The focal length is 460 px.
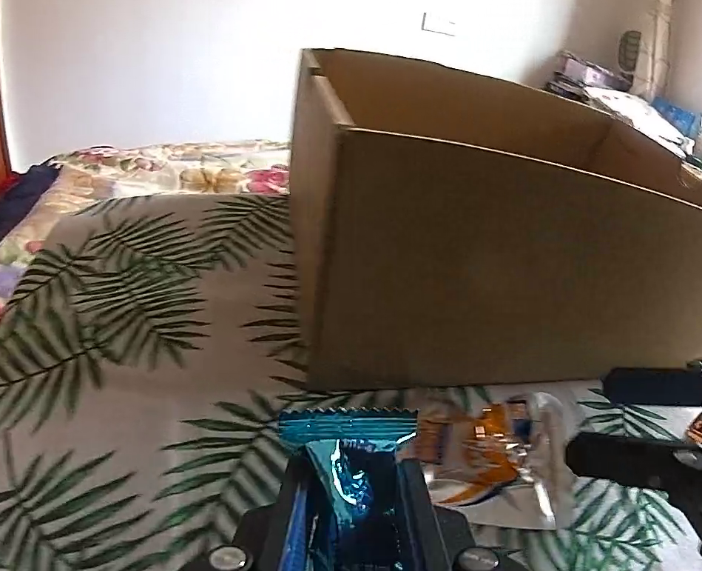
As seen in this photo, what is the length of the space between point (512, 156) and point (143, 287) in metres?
0.21

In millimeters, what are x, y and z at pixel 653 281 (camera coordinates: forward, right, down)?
(191, 149, -7)

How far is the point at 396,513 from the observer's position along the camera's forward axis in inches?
3.87

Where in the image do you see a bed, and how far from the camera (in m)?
(81, 338), 0.211 m

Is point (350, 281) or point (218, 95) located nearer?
point (350, 281)

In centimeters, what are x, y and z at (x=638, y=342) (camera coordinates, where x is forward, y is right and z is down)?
(22.2, 16.5, 2.7)

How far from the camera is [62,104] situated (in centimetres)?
159.1

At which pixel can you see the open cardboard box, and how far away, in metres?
[518, 286], 0.179 metres

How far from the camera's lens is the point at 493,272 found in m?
0.17

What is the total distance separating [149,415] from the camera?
0.588 feet

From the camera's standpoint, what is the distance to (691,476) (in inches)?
4.14

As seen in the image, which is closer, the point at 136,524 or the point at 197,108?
the point at 136,524

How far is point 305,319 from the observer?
21.0 cm

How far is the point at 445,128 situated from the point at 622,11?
2323mm

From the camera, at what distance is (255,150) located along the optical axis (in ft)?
3.83

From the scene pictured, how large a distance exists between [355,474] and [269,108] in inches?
77.83

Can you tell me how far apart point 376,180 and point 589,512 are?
16.7 centimetres

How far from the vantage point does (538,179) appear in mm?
148
